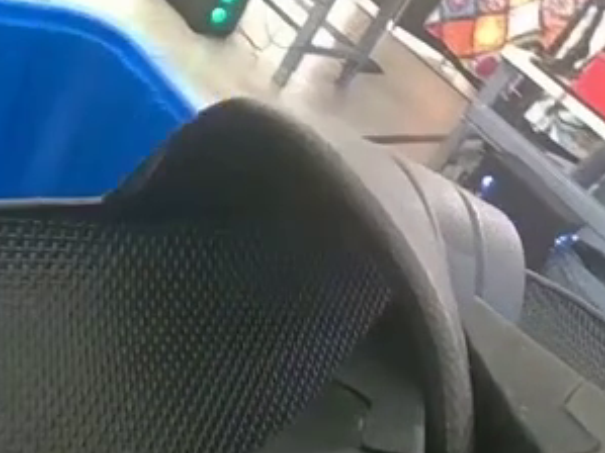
**Question:** Along the viewing direction, how far away is the spot at pixel x=585, y=189?
**Answer:** 2.70 metres

**Question:** I'd like the distance from the camera to the spot at pixel x=472, y=189.
**Answer:** 2.75 metres

**Question:** What's nearer the camera in this picture, the spot at pixel x=593, y=294 or the spot at pixel x=399, y=350?
**Answer:** the spot at pixel x=399, y=350

**Question:** In the actual world, the spot at pixel x=472, y=189 is how far from the spot at pixel x=292, y=239?
**Answer:** 2.71 metres

**Question:** What is the distance between the camera and the spot at pixel x=257, y=19?
**Answer:** 3.45 metres

**Question:** How far into the scene is the spot at pixel x=144, y=191, counting from the camera?
**Answer:** 0.14 metres

**Question:** What distance separates the spot at pixel x=399, y=350 from the spot at pixel x=593, y=294?
**Answer:** 3.01 metres

**Question:** Distance of the spot at pixel x=144, y=191 relative to the spot at pixel x=585, y=189?
**Answer:** 2.85 metres

